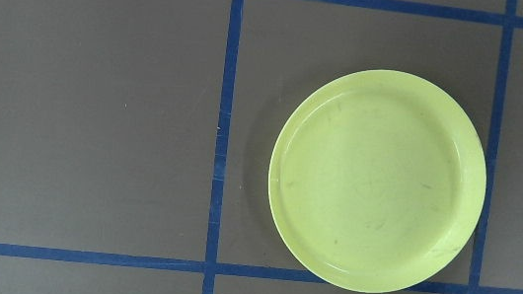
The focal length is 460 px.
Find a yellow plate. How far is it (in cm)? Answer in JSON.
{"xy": [377, 170], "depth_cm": 39.0}
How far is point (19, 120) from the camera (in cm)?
37.3
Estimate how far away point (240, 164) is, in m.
0.386
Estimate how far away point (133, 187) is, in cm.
38.3
